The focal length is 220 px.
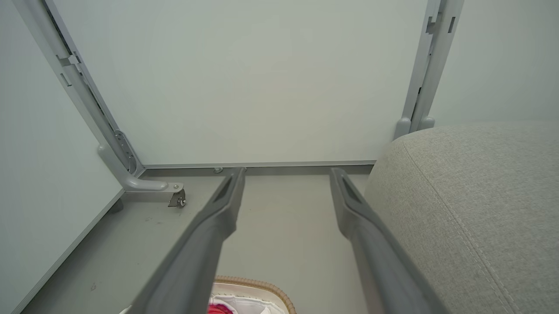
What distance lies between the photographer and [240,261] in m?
0.565

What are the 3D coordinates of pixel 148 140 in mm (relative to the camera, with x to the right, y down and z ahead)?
(-472, -59, 767)

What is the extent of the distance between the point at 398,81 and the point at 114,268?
0.944m

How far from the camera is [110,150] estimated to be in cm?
65.7

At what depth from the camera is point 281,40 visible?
1.797 ft

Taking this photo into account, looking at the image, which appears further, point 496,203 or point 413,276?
point 496,203

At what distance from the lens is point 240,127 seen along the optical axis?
70.8 centimetres

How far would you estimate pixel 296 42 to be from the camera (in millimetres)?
548

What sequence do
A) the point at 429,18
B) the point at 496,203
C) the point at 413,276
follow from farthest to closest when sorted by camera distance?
the point at 429,18 → the point at 496,203 → the point at 413,276

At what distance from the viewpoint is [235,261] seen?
0.568 metres

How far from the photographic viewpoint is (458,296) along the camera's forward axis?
0.206m

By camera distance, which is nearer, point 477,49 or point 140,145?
point 477,49

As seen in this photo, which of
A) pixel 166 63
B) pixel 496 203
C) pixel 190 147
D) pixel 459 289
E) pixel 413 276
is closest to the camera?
pixel 413 276

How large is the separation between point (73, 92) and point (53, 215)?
32.8cm

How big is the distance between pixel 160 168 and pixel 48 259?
0.423 m

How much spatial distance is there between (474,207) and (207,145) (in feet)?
2.351

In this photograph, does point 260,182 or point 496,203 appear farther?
point 260,182

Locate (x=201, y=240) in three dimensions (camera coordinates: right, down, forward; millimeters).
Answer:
(-26, 28, 70)

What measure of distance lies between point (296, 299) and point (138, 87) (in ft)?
2.421

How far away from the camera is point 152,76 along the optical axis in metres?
0.630

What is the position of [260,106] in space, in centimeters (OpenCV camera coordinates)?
(-5.9, -15.4, 65.7)

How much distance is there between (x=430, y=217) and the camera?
0.876 ft

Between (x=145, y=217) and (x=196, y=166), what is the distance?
24.2cm
